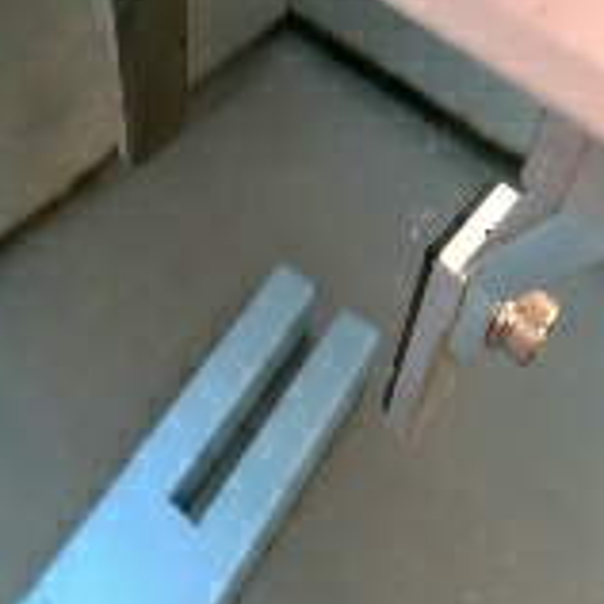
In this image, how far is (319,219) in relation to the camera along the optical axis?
0.244 meters

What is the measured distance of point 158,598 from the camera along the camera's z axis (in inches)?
5.69

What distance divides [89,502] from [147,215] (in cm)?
9.5

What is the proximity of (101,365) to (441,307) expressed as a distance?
0.128 meters

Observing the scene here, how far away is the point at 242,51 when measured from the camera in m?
0.288

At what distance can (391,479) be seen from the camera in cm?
18.8

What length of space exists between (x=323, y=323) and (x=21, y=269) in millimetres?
113

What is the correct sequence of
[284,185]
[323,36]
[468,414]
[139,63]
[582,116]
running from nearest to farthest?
1. [582,116]
2. [139,63]
3. [468,414]
4. [284,185]
5. [323,36]

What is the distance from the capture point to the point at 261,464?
0.550ft

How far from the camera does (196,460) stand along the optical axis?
0.552 feet

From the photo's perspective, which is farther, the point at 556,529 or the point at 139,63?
the point at 556,529

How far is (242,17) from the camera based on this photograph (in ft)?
0.936

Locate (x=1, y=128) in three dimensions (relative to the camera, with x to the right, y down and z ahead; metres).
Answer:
(-0.110, -0.048, 0.213)

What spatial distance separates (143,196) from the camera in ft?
0.789

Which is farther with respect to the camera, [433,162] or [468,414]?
[433,162]

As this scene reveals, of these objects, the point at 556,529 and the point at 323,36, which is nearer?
the point at 556,529

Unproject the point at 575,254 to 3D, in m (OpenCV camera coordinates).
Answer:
(0.040, -0.005, 0.095)

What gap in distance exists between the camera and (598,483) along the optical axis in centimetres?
19.5

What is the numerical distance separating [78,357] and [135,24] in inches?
3.56

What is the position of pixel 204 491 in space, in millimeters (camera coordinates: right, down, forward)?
(-30, 43, 177)

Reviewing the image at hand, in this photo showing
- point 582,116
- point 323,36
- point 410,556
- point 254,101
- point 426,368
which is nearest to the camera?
point 582,116

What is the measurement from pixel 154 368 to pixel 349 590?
83 millimetres

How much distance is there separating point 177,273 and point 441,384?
12.5cm
